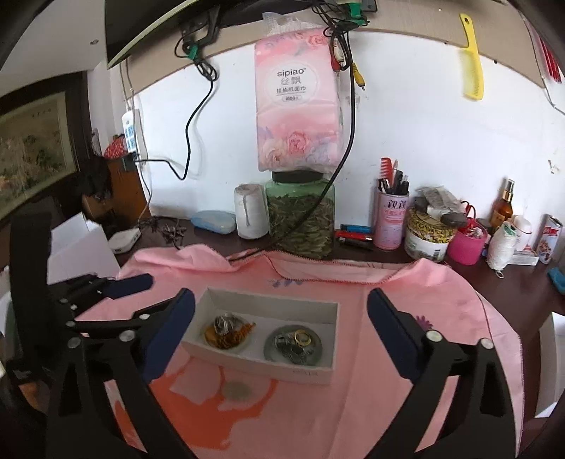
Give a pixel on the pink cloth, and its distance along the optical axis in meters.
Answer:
[368, 365], 0.207 meters

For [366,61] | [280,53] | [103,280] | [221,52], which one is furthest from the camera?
[221,52]

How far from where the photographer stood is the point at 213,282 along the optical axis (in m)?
0.367

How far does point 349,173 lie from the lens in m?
0.416

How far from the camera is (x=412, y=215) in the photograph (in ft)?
1.153

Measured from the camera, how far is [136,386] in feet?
0.130

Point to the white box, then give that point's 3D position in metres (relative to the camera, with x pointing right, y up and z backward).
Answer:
[320, 307], at (0.050, -0.096, -0.258)

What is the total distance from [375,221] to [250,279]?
0.267 meters

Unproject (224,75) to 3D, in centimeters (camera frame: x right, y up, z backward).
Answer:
(-12.6, 35.0, -38.3)

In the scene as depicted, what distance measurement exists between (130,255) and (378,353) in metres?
0.589

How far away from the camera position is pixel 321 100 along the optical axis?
27.0 centimetres

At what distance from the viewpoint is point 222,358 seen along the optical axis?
0.682ft

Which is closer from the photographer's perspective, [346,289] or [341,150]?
[341,150]

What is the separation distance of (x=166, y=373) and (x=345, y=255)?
0.367m

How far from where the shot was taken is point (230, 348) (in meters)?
0.240

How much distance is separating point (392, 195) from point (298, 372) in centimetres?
31.6

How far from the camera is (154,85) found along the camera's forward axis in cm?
43.8

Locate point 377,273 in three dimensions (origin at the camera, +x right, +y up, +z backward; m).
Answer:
(0.157, -0.068, -0.323)

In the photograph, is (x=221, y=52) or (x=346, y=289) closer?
(x=346, y=289)
